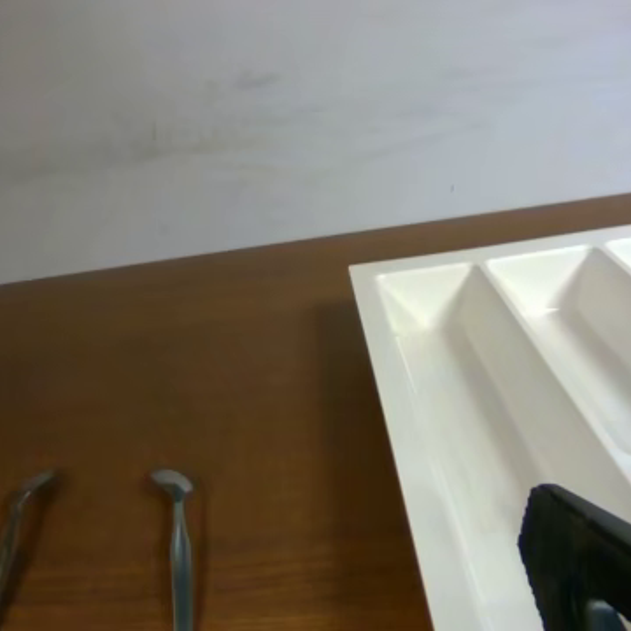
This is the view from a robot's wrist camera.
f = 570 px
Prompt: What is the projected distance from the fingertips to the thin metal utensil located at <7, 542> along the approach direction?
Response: Moving straight along its axis, the tool tip reaches the level of the thin metal utensil located at <7, 542> after 15.7 cm.

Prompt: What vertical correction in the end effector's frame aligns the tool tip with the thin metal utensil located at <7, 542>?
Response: The up/down move of the end effector in its own frame that lines it up with the thin metal utensil located at <7, 542> is 18.0 cm down.

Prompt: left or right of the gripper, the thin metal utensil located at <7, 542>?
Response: Relative to the gripper, the thin metal utensil located at <7, 542> is on the left.

